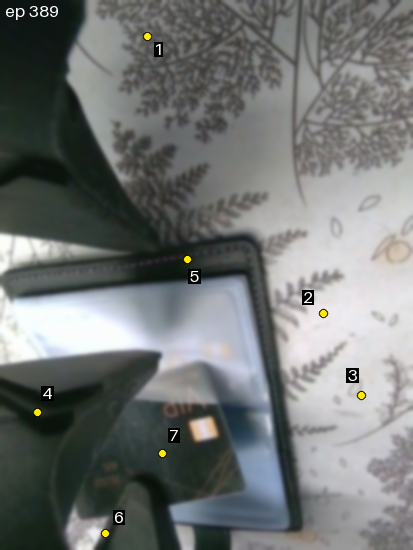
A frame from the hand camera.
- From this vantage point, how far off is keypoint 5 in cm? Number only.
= 14.8
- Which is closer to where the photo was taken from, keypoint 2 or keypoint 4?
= keypoint 4
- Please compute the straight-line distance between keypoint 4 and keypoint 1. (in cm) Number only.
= 10.9
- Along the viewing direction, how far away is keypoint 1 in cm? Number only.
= 12.4
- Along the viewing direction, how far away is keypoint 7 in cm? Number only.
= 17.1
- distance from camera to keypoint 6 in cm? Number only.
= 16.7
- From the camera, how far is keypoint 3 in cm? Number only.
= 16.3
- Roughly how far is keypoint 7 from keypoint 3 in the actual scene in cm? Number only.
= 8.5
